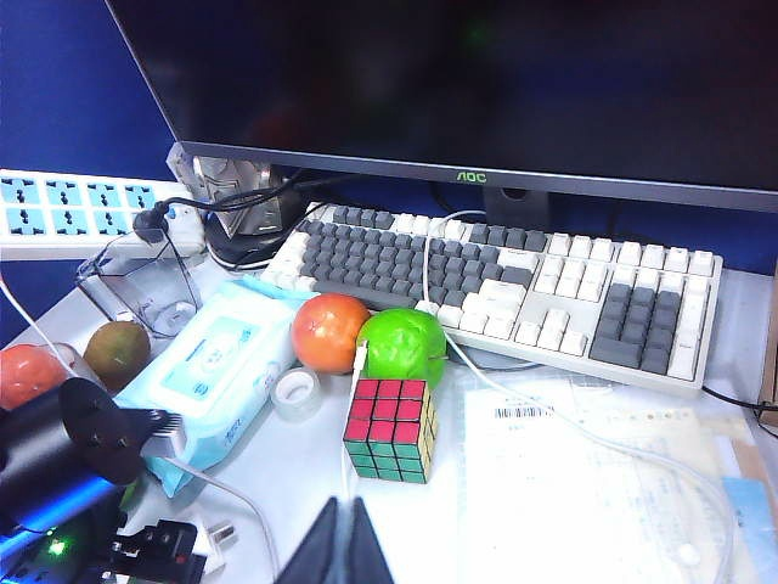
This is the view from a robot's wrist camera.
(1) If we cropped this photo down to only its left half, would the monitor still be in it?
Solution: no
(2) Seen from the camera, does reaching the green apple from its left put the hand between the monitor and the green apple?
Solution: no
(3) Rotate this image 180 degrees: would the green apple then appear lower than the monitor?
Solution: no
